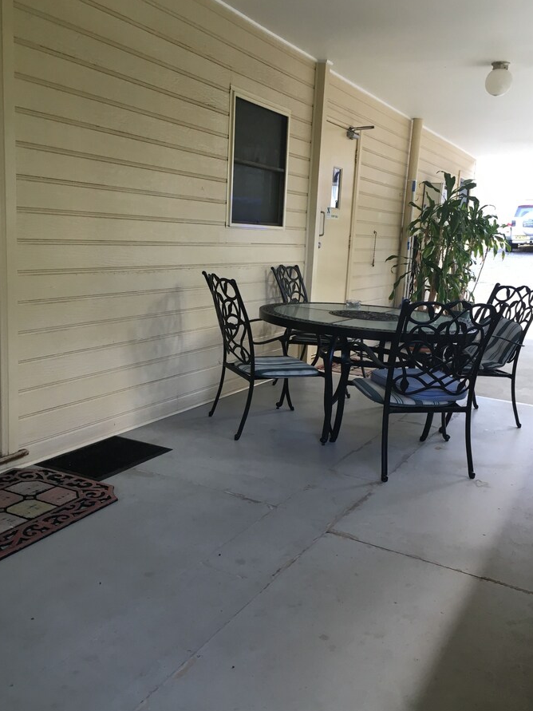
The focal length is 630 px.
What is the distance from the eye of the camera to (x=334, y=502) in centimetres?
272

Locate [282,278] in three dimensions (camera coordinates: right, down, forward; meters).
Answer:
(0.12, -0.58, 4.76)

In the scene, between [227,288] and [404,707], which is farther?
[227,288]

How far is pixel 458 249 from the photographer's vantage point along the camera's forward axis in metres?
6.67

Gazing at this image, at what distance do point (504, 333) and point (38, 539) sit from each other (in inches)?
122

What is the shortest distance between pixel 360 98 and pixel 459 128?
2173mm

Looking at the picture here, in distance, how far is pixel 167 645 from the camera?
172 centimetres

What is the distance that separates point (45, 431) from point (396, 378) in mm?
1723

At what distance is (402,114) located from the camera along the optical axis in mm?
6700

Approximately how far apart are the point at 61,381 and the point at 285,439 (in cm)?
124

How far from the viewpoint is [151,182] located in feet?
11.3

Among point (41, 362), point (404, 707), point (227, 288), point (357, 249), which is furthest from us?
point (357, 249)

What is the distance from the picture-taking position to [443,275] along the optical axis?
6.61 metres

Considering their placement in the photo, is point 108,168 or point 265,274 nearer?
point 108,168

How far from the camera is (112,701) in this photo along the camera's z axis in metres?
1.50

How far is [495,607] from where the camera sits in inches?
78.2

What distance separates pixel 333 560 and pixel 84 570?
86cm

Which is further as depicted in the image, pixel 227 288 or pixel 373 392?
pixel 227 288

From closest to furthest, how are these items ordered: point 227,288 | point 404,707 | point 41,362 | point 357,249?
point 404,707 → point 41,362 → point 227,288 → point 357,249

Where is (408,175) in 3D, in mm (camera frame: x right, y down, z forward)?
(1582, -2012, 7048)

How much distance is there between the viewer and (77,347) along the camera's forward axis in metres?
3.11

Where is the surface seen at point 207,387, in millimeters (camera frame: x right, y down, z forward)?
(-391, 213, 4176)

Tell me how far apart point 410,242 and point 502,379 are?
249 cm
